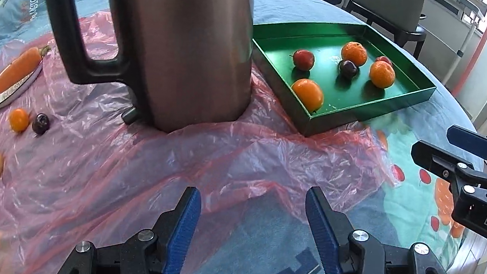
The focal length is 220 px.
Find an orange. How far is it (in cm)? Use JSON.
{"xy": [307, 91], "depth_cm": 24.1}
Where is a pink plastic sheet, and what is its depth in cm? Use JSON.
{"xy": [97, 180], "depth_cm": 18.0}
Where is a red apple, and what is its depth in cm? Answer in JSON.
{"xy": [303, 59], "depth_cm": 30.0}
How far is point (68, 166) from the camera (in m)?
0.19
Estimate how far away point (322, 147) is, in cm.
22.2
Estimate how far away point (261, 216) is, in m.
0.18
